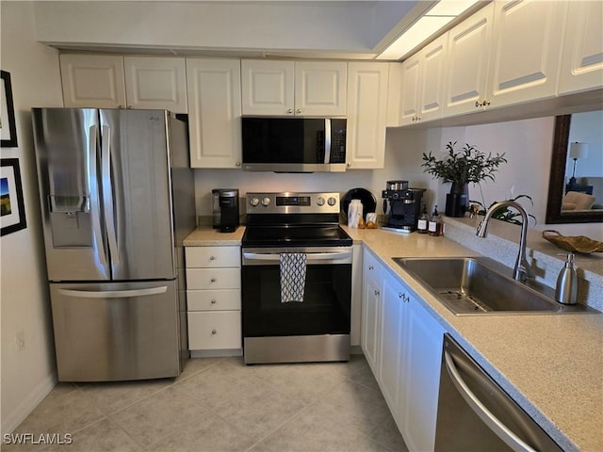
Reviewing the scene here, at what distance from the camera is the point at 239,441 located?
203 centimetres

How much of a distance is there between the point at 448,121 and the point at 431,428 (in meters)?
1.78

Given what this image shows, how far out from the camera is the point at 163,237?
2355mm

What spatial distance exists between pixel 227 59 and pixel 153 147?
90 cm

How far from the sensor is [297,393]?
7.98ft

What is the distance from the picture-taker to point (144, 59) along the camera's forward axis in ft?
8.61

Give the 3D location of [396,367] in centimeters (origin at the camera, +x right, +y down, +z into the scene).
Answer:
(49, 74, 198)

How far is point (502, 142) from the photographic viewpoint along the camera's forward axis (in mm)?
3031

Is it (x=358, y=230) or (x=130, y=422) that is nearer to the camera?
(x=130, y=422)

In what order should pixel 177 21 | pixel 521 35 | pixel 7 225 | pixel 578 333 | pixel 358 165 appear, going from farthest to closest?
1. pixel 358 165
2. pixel 177 21
3. pixel 7 225
4. pixel 521 35
5. pixel 578 333

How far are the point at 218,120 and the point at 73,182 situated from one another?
3.40ft

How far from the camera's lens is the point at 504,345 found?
1.19 metres

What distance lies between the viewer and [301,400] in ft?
7.73

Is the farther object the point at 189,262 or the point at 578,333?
the point at 189,262

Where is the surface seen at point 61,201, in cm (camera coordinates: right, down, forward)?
(-142, -15, 225)

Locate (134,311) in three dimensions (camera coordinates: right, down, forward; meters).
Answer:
(-1.07, 0.54, 2.43)

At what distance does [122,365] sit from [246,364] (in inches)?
32.0

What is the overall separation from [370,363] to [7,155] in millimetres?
2465

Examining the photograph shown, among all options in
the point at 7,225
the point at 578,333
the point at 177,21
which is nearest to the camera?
the point at 578,333

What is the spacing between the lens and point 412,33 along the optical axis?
85.9 inches

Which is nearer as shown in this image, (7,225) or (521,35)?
(521,35)

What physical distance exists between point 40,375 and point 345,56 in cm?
288

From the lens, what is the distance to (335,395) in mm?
2402
